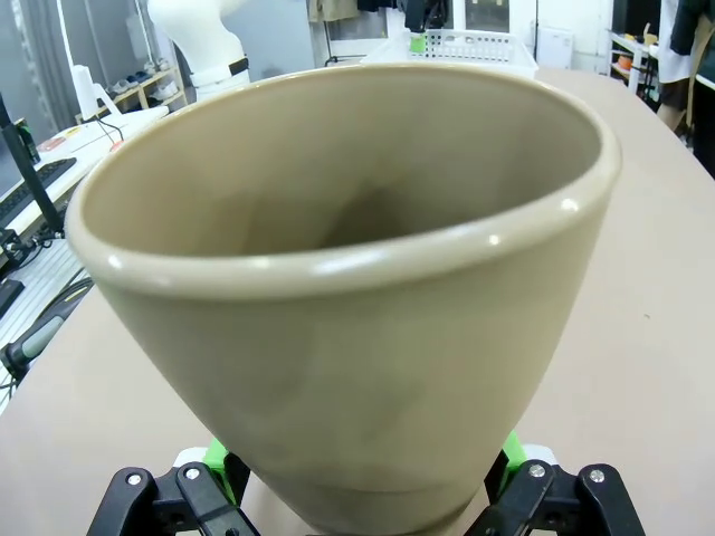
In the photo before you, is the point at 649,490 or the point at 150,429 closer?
the point at 649,490

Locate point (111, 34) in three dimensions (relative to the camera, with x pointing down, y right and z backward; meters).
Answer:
(-1.837, -1.825, -2.195)

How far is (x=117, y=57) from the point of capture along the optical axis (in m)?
2.34

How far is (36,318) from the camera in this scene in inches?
19.20

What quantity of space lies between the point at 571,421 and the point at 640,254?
16.2 centimetres

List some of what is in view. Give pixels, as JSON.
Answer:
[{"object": "cup", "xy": [358, 336]}]

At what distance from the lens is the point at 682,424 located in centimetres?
15.8

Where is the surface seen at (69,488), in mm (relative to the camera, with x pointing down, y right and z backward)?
(115, -162, -166)

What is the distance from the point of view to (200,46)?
0.59 m

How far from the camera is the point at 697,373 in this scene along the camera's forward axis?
6.96 inches

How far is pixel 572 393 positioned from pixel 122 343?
0.28 metres

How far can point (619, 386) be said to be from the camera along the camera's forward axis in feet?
0.60

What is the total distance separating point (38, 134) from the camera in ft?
6.10

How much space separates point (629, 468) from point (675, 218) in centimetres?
25.1

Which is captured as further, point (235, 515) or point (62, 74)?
point (62, 74)

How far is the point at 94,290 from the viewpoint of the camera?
289mm

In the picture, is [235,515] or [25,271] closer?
[235,515]

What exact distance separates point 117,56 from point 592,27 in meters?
3.88
